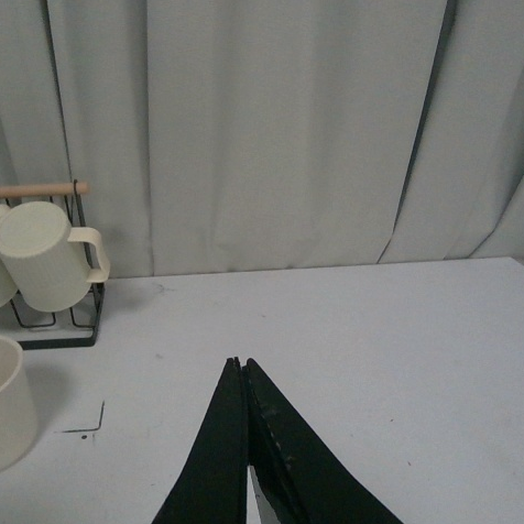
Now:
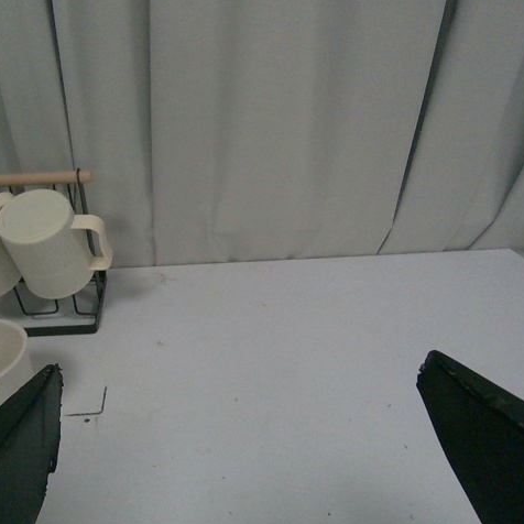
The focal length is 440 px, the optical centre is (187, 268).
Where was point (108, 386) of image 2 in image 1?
[106, 401]
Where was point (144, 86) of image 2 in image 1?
[142, 97]
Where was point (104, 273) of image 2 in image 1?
[101, 285]
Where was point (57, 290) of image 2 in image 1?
[54, 302]
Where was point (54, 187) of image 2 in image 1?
[51, 199]
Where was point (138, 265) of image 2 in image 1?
[136, 276]
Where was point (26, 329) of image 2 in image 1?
[23, 343]
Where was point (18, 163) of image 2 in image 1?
[15, 175]
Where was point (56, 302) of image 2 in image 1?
[53, 314]
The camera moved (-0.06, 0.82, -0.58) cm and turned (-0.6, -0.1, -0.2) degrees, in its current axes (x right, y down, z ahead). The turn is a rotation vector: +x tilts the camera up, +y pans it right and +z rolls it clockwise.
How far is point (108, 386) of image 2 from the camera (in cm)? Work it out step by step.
In image 1: (106, 401)
Lens distortion: small
With the camera's turn undone = (106, 401) rotated by (0.6, 0.1, 0.2) degrees = (107, 396)
Parallax in y = 396 - 386 = 10 px
Pixels from centre = 396 - 268 = 128 px
Depth = (focal length × move down - pixels from centre × move ahead) / parallax = (440 × 0.82 - 128 × (-0.58)) / 10 = (360.8 - (-74.24)) / 10 = 435.04 / 10 = 43.5 cm
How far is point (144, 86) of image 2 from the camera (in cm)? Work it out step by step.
In image 1: (142, 97)
Lens distortion: small
With the camera's turn undone = (142, 97) rotated by (0.6, 0.1, 0.2) degrees = (143, 92)
Parallax in y = 92 - 86 = 6 px, too small to triangulate
Estimated depth ≈ 48.6 cm
